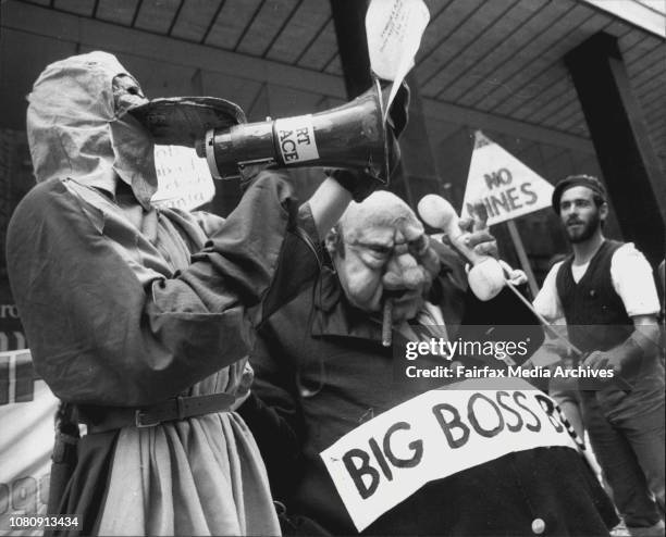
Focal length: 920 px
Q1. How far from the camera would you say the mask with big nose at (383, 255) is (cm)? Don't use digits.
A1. Two hundred thirty-five centimetres

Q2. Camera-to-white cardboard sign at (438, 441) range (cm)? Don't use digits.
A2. Two hundred nineteen centimetres

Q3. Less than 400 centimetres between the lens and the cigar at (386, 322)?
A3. Yep

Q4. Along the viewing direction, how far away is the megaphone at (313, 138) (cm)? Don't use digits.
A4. One hundred sixty-four centimetres

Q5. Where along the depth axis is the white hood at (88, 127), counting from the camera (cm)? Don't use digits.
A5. One hundred seventy-five centimetres

